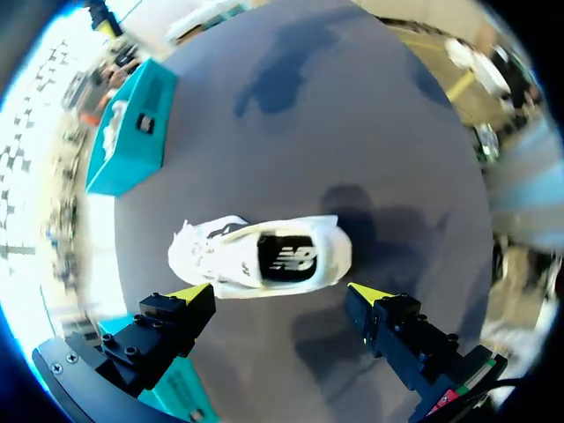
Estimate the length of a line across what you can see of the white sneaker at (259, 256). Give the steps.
Physical size ~ 7.4 cm
Edge pixels: (259, 224), (260, 296)
Size in pixels = sqrt((260 - 259)**2 + (296 - 224)**2) = 72 px
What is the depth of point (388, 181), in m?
0.229
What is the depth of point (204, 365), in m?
0.300
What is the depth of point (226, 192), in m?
0.307
